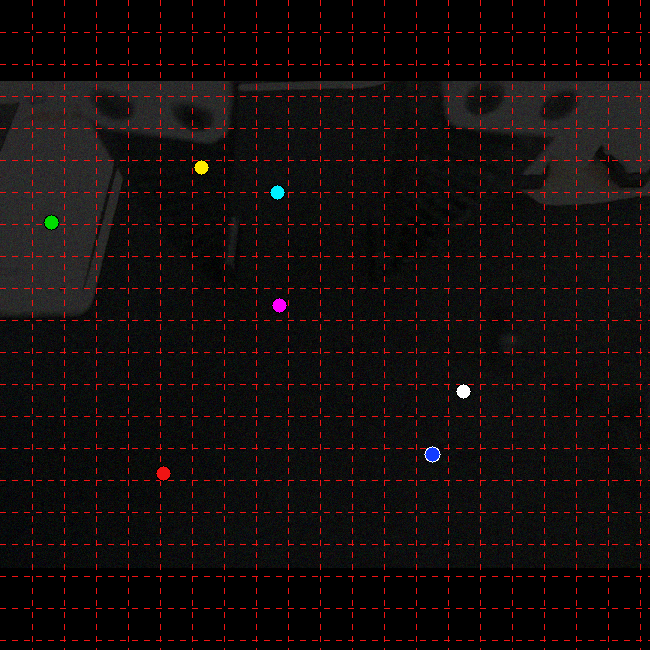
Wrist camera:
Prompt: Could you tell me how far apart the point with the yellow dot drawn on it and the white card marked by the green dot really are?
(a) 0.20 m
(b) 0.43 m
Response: (a)

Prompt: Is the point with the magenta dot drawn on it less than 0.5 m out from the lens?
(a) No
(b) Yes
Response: (b)

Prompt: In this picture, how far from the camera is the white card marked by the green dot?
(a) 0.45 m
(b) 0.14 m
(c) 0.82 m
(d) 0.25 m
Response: (d)

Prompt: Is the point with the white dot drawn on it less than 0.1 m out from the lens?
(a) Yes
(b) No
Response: (b)

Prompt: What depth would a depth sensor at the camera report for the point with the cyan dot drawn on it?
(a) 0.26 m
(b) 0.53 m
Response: (a)

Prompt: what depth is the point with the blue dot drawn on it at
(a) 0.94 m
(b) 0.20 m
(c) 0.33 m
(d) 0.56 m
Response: (b)

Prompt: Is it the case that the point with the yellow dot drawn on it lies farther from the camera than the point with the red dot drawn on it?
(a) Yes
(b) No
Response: (b)

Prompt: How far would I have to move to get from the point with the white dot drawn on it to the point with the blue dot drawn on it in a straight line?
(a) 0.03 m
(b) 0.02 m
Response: (a)

